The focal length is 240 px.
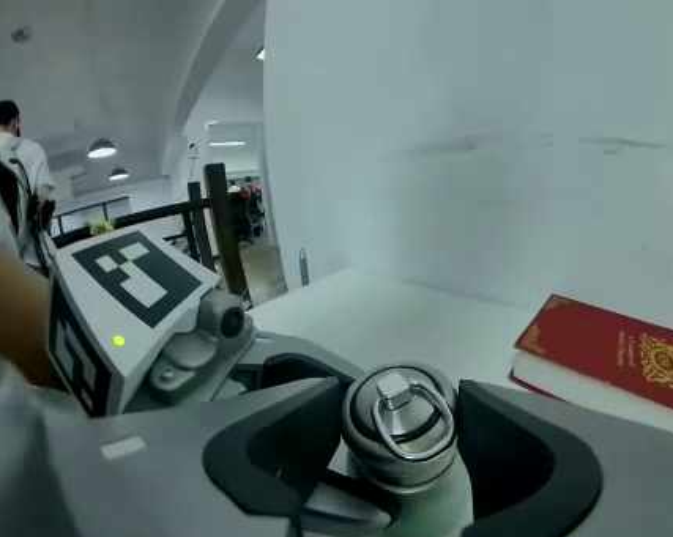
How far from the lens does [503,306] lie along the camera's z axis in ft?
1.145

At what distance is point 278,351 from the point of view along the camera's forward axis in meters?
0.158

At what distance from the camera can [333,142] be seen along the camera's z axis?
1.896ft

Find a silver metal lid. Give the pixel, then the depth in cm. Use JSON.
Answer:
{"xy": [397, 422], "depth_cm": 7.7}

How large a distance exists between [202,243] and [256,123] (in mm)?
2548

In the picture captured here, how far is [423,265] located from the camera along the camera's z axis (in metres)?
0.469

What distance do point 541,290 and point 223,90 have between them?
491.2cm

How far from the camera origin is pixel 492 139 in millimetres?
292

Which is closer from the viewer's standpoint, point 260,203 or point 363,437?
point 363,437

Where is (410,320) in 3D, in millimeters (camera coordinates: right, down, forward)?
(121, 88, 377)

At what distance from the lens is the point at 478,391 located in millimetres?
67

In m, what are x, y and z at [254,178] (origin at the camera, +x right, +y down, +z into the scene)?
(-1.677, -1.755, 4.664)

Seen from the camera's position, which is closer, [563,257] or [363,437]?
[363,437]

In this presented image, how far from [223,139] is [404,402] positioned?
203.43 inches

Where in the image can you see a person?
[10, 164]

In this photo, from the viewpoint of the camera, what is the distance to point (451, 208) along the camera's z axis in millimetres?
386

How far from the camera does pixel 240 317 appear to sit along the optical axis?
5.64 inches

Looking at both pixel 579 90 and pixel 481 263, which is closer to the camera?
pixel 579 90

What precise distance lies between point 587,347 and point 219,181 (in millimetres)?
2128
